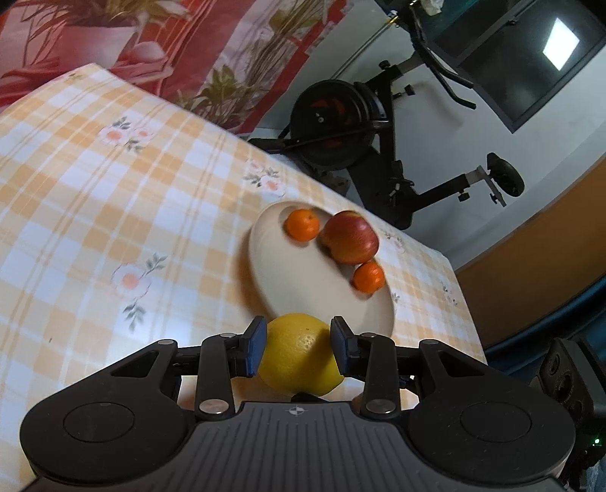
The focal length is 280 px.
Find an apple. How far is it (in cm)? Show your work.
Pixel: (350, 240)
Endpoints: (332, 216), (367, 261)
Apparent span = sqrt((367 - 332)^2 + (261 - 216)^2) = 57 px
True span ≈ 6.7 cm
Distance from the camera = focal length * true span / apparent span = 280 * 6.7 / 57 = 32.9 cm
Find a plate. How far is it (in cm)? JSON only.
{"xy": [295, 277], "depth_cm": 29.4}
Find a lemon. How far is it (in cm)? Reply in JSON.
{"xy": [297, 361], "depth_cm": 14.6}
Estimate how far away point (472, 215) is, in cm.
125.2
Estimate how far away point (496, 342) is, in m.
0.808
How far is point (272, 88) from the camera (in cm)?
81.6
